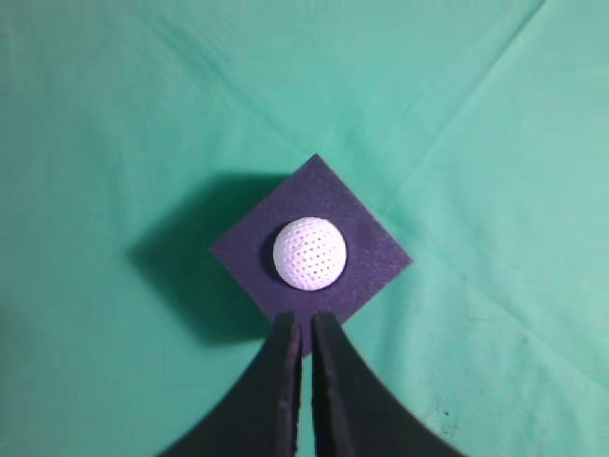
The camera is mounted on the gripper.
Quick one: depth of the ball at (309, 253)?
0.256m

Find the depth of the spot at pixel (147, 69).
0.367m

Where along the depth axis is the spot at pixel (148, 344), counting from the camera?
0.349m

